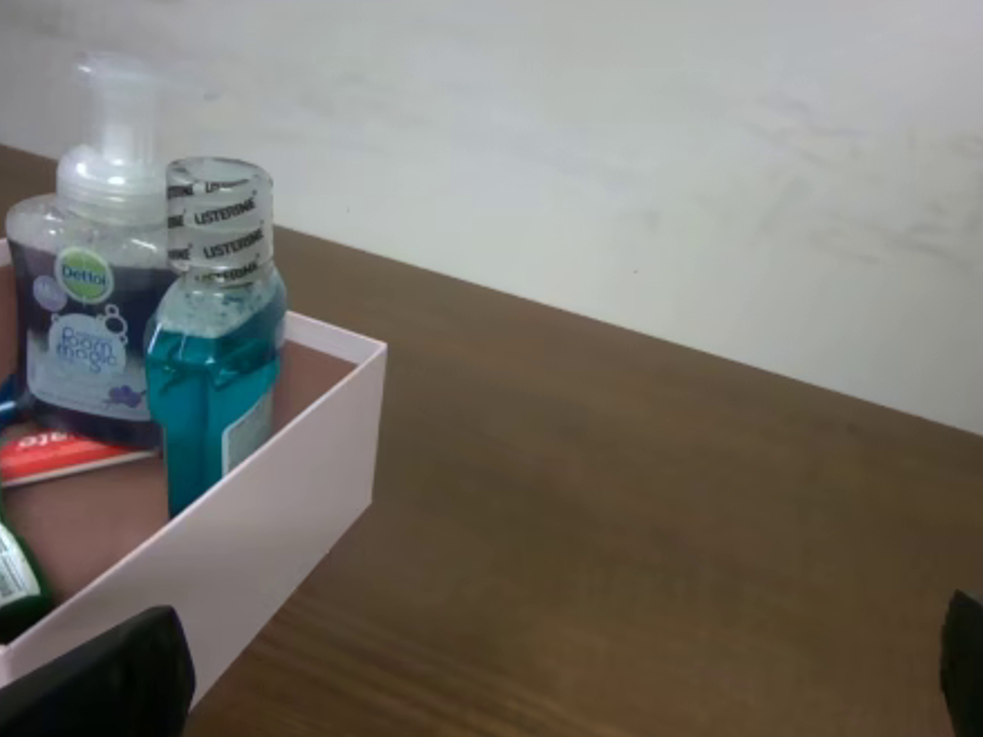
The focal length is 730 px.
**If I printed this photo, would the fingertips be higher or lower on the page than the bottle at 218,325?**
Lower.

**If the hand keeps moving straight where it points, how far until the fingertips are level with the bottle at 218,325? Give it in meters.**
About 0.145 meters.

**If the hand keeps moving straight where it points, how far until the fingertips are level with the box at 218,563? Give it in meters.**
About 0.121 meters.

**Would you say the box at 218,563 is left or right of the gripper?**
Left.

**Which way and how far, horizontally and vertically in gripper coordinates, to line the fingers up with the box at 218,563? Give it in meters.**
Left by 0.107 meters, down by 0.083 meters.

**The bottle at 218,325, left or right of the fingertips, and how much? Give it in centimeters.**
Left by 10.3 centimeters.

